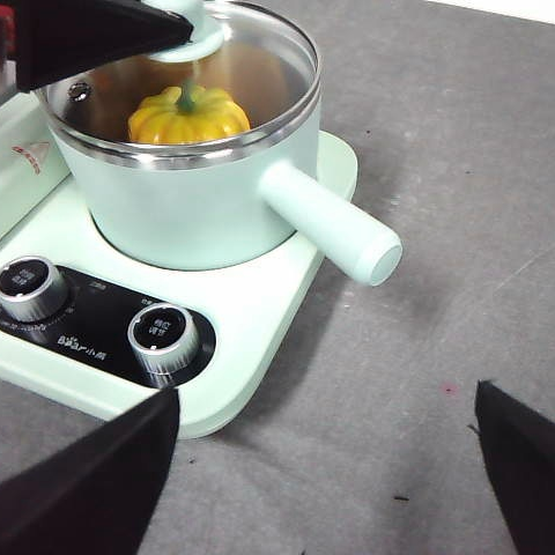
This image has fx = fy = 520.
fingertips to the small steamer at (202, 197) - 3 inches to the left / 0 inches up / 7 inches forward
sideways and up-down end effector shift to the yellow pumpkin at (187, 116) - 3 inches to the left / 2 inches up
forward gap from the jaw tips along the gripper's axis to the yellow pumpkin at (187, 116) - 10 inches
